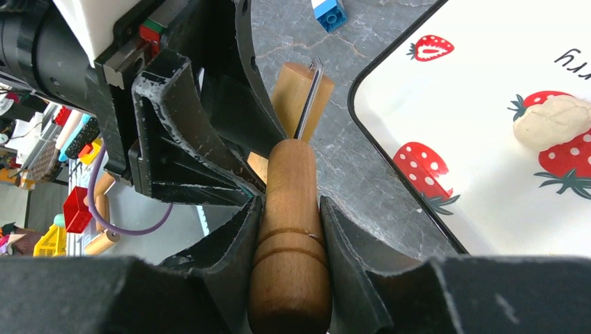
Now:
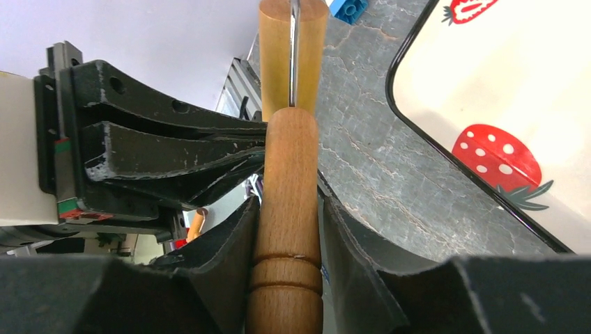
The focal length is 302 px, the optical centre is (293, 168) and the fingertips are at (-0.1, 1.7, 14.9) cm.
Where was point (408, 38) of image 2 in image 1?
[375, 60]
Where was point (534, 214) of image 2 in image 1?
[443, 218]
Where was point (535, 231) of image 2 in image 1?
[443, 231]
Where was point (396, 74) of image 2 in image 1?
[360, 85]
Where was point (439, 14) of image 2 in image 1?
[405, 48]
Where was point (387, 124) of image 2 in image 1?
[340, 126]
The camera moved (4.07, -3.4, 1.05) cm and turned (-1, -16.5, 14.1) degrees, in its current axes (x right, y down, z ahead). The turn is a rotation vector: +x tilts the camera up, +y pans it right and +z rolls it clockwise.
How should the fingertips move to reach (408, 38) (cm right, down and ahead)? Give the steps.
Same point in image 1: (375, 60)
Lens distortion: small
Corrected for the turn = (375, 60) rotated by (1, 16.5, -14.1) degrees = (444, 10)
Disparity in x = 444 - 408 = 36 px
Pixels from centre = 444 - 293 = 151 px
Depth = (focal length · move right - pixels from centre · move ahead) / disparity = (302 · 4.07 - 151 · 1.05) / 36 = (1229.14 - 158.55) / 36 = 1070.59 / 36 = 29.7 cm
Right of the camera = (x - centre x) · depth / focal length = (408 - 293) · 29.7 / 302 = 11.3 cm
Down from the camera = (y - centre y) · depth / focal length = (38 - 168) · 29.7 / 302 = -12.8 cm
From the fingertips = (right, down, depth) - fingertips = (11.3, -12.8, 29.7) - (-0.1, 1.7, 14.9) = (11.4, -14.5, 14.8) cm
If I closed now, would that point be between the fingertips? no
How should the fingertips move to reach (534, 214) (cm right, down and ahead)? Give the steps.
Same point in image 1: (443, 218)
Lens distortion: small
Corrected for the turn = (443, 218) rotated by (1, 16.5, -14.1) degrees = (582, 164)
Disparity in y = 164 - 214 = -50 px
Pixels from centre = 164 - 168 = -4 px
Depth = (focal length · move down - pixels from centre · move ahead) / disparity = (302 · (-3.4) - (-4) · 1.05) / (-50) = (-1026.8 - (-4.2)) / (-50) = -1022.6 / (-50) = 20.5 cm
Right of the camera ≈ 16.5 cm
Down from the camera ≈ 3.2 cm
From the fingertips = (right, down, depth) - fingertips = (16.5, 3.2, 20.5) - (-0.1, 1.7, 14.9) = (16.6, 1.5, 5.6) cm
If I closed now, would that point be between the fingertips? no
